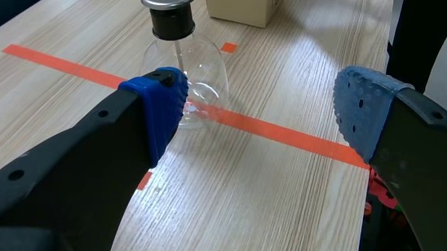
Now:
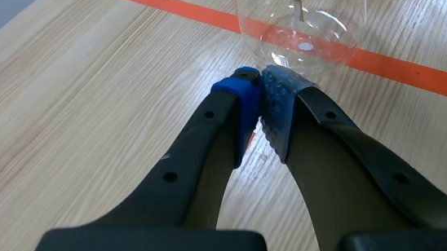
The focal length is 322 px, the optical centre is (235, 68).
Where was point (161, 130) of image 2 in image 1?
hidden
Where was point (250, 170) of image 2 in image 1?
[147, 200]
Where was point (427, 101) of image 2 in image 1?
[265, 144]
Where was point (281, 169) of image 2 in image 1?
[170, 195]
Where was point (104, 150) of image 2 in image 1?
hidden
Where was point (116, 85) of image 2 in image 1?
[36, 141]
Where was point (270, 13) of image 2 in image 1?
hidden
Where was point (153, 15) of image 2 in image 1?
[71, 81]
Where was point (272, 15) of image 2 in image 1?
hidden
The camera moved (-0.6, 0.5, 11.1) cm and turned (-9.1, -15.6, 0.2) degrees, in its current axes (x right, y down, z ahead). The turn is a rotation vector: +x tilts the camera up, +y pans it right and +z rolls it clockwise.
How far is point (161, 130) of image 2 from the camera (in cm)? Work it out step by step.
In image 1: hidden, so can't triangulate
Estimated depth ≈ 25.3 cm
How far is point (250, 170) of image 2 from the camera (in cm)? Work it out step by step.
In image 1: (147, 200)
Lens distortion: small
Without the rotation = (147, 200) rotated by (9.1, 15.6, -0.2) degrees = (239, 140)
Shift in y = 140 − 170 = -30 px
Pixels from centre = 140 − 68 = 72 px
Depth = (focal length × move down − pixels from centre × move ahead) / shift = (322 × 0.5 − 72 × 11.1) / (-30) = (161 − 799.2) / (-30) = -638.2 / (-30) = 21.3 cm
